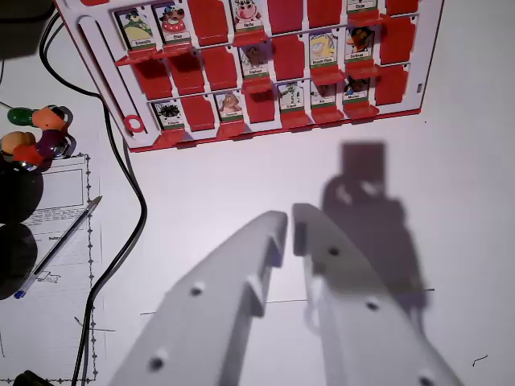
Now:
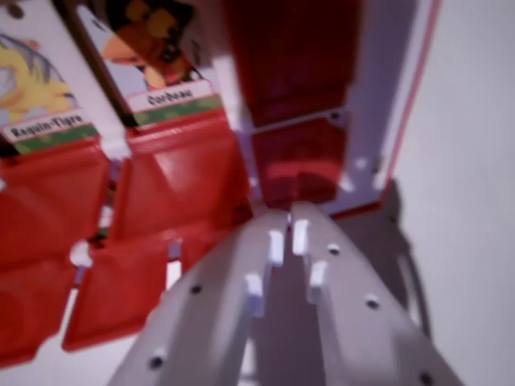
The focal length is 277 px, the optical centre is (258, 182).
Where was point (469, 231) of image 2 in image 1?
[462, 132]
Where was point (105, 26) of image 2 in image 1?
[349, 35]
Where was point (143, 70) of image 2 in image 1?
[353, 47]
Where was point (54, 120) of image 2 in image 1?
[324, 59]
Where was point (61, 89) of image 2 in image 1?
[331, 50]
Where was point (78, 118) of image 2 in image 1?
[330, 60]
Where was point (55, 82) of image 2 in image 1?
[331, 48]
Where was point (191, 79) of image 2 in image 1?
[364, 50]
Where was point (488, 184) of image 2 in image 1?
[472, 113]
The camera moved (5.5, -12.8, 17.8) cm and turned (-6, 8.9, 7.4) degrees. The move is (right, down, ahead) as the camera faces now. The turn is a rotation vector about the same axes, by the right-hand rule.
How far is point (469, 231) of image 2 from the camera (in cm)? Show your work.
Match in image 1: (462, 132)
Lens distortion: small
With the camera's turn undone = (462, 132) rotated by (6, -8.9, -7.4) degrees = (398, 86)
Shift in y = 86 − 231 = -145 px
Pixels from centre = 86 − 182 = -96 px
Depth = (focal length × move down − pixels from centre × move ahead) / shift = (277 × (-12.8) − (-96) × 17.8) / (-145) = (-3545.6 − (-1708.8)) / (-145) = -1836.8 / (-145) = 12.7 cm
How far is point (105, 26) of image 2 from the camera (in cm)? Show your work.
Match in image 1: (349, 35)
Lens distortion: small
With the camera's turn undone = (349, 35) rotated by (6, -8.9, -7.4) degrees = (286, -7)
Shift in x = 286 − 105 = 181 px
Pixels from centre = 286 − 258 = 28 px
Depth = (focal length × move right − pixels from centre × move ahead) / shift = (277 × 5.5 − 28 × 17.8) / 181 = (1523.5 − 498.4) / 181 = 1025.1 / 181 = 5.7 cm
